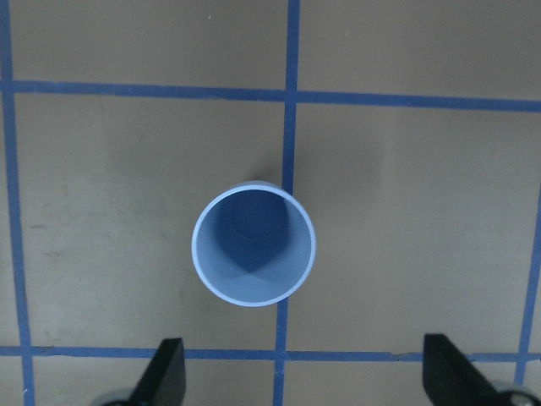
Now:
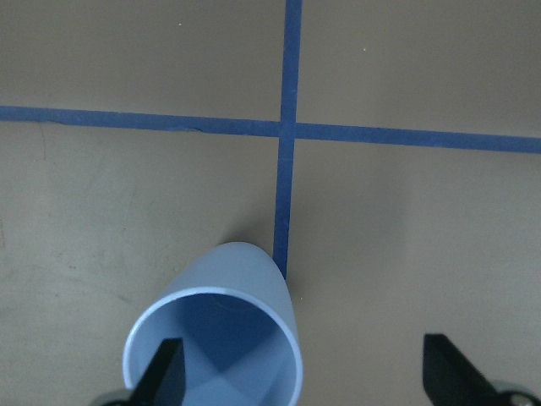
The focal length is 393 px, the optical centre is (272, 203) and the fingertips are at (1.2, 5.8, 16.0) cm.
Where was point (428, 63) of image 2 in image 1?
[392, 44]
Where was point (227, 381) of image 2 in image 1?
[255, 276]
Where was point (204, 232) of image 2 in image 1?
[228, 178]
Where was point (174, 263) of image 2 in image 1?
[205, 204]
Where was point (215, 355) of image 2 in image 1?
[243, 264]
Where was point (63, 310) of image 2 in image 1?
[114, 248]
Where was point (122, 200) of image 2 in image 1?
[163, 155]
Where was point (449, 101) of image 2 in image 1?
[408, 72]
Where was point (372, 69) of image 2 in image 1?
[352, 50]
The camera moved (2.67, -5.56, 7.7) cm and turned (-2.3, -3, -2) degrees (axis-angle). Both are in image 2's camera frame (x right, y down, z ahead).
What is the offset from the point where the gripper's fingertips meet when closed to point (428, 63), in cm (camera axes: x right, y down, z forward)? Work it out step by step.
Same point in image 1: (392, 44)
Lens distortion: small
Corrected for the turn = (392, 44) rotated by (2.3, 3, 2) degrees = (423, 27)
Disparity in y = 27 − 63 = -36 px
Pixels from centre = 27 − 203 = -176 px
Depth = (focal length × move down − pixels from centre × move ahead) / disparity = (393 × (-5.56) − (-176) × 7.7) / (-36) = (-2185.08 − (-1355.2)) / (-36) = -829.88 / (-36) = 23.1 cm
Right of the camera = (x − centre x) × depth / focal length = (428 − 272) × 23.1 / 393 = 9.2 cm
Down from the camera = (y − centre y) × depth / focal length = (63 − 203) × 23.1 / 393 = -8.2 cm
From the fingertips = (right, down, depth) − fingertips = (9.2, -8.2, 23.1) − (1.2, 5.8, 16.0) = (8.0, -14.0, 7.1) cm
Is that point where the fingertips would close? no
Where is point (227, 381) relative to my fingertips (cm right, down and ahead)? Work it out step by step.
Same point in image 1: (255, 276)
Lens distortion: small
Corrected for the turn = (255, 276) rotated by (2.3, 3, 2) degrees = (273, 259)
Disparity in y = 259 − 381 = -122 px
Pixels from centre = 259 − 203 = 56 px
Depth = (focal length × move down − pixels from centre × move ahead) / disparity = (393 × (-5.56) − 56 × 7.7) / (-122) = (-2185.08 − 431.2) / (-122) = -2616.28 / (-122) = 21.4 cm
Right of the camera = (x − centre x) × depth / focal length = (227 − 272) × 21.4 / 393 = -2.5 cm
Down from the camera = (y − centre y) × depth / focal length = (381 − 203) × 21.4 / 393 = 9.7 cm
From the fingertips = (right, down, depth) − fingertips = (-2.5, 9.7, 21.4) − (1.2, 5.8, 16.0) = (-3.7, 3.9, 5.4) cm
Is that point where the fingertips would close? no
